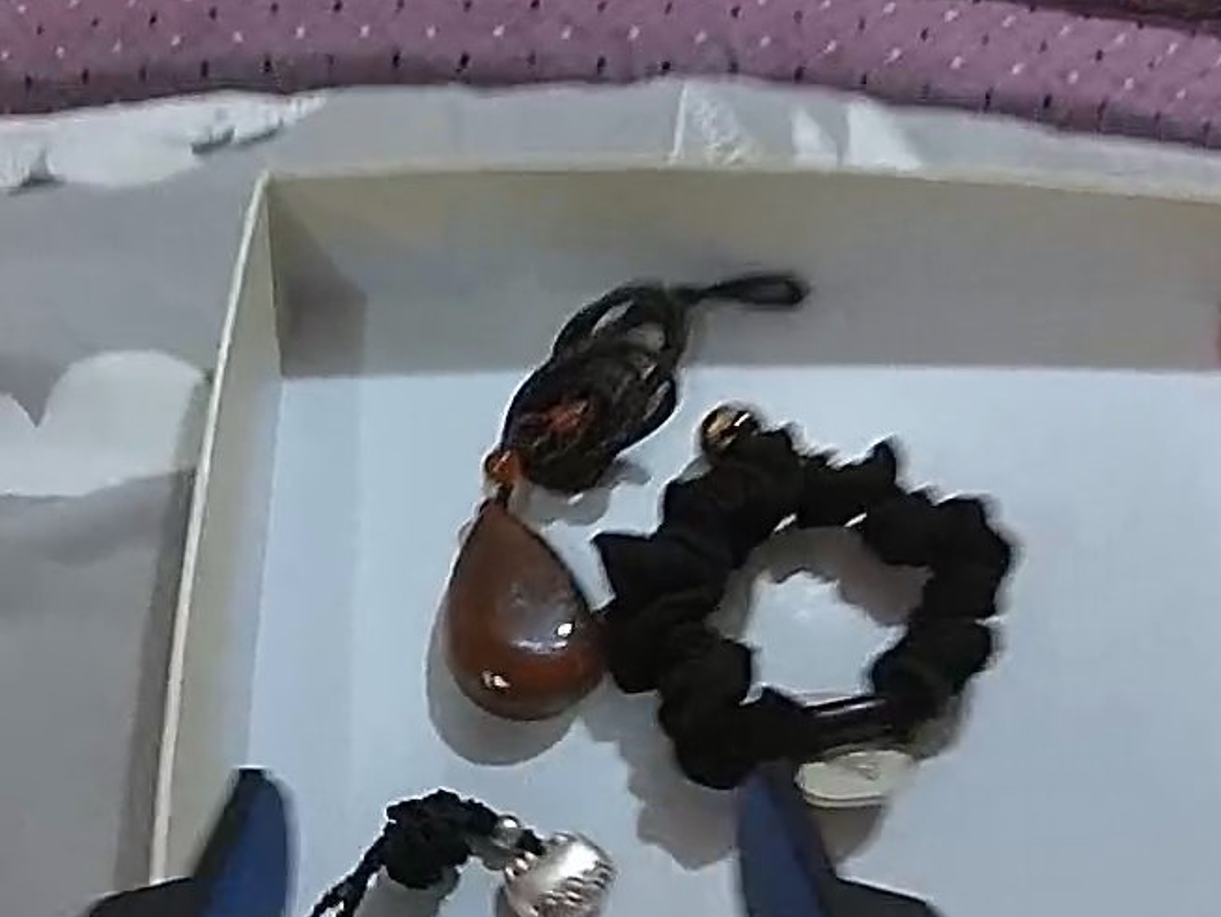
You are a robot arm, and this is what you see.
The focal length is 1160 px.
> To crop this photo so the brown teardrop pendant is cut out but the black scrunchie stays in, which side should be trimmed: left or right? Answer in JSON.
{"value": "left"}
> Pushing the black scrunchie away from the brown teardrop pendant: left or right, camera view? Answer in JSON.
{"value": "right"}
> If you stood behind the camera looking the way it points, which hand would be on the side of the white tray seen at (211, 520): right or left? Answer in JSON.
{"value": "left"}
